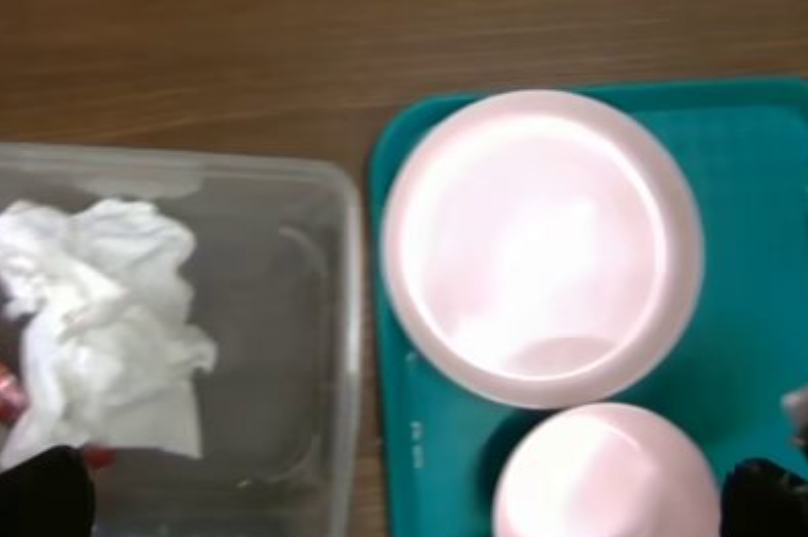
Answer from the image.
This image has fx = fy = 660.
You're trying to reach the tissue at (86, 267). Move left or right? left
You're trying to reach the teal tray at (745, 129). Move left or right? right
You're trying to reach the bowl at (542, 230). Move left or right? right
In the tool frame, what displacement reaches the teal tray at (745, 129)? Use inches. right by 8.4in, then down by 1.7in, then forward by 13.4in
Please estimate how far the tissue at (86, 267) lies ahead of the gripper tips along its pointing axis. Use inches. 8.8in
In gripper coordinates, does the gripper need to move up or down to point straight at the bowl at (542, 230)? down
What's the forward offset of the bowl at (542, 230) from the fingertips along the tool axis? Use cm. 29.8cm
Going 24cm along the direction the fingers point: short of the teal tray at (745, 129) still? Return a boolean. true
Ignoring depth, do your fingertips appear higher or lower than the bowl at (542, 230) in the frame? lower
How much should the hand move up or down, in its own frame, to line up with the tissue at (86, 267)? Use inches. down by 3.2in
